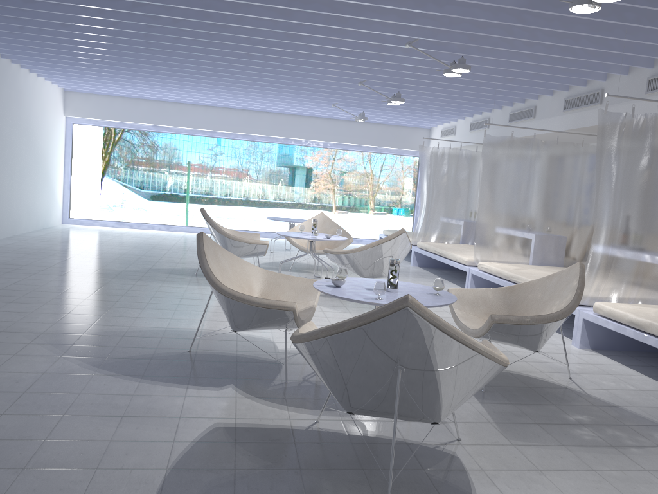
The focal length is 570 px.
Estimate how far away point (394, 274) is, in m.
3.220
